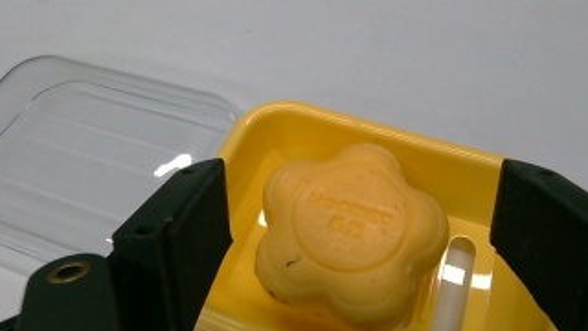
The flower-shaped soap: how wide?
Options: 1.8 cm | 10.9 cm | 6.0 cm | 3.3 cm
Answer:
6.0 cm
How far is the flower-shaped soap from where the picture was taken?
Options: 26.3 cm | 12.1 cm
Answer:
12.1 cm
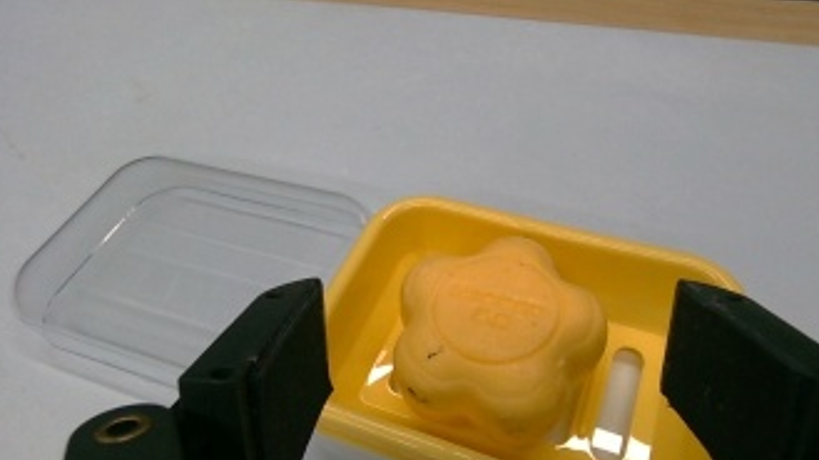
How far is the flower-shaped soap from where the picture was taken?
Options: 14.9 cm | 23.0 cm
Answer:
14.9 cm
